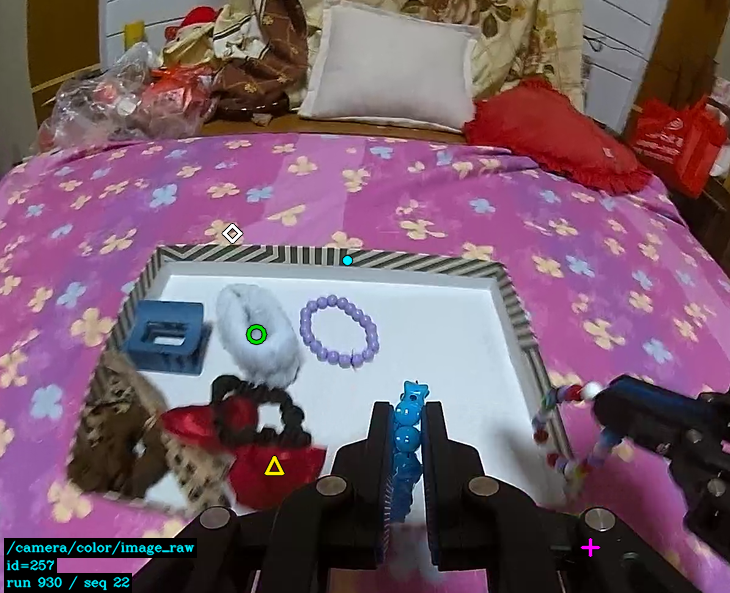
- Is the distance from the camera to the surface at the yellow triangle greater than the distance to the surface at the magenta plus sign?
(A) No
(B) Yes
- (B)
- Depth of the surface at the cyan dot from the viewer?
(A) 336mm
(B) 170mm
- (A)
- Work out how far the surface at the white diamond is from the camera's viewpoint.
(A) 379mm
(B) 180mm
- (A)
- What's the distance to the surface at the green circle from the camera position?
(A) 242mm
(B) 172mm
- (A)
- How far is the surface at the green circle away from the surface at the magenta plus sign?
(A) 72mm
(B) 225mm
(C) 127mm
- (B)
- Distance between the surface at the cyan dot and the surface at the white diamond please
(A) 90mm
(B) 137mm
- (B)
